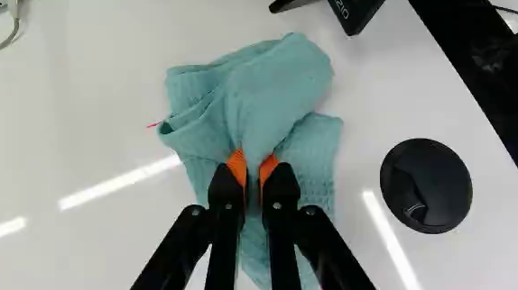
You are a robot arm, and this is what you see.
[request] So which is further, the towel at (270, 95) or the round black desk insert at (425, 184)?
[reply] The round black desk insert
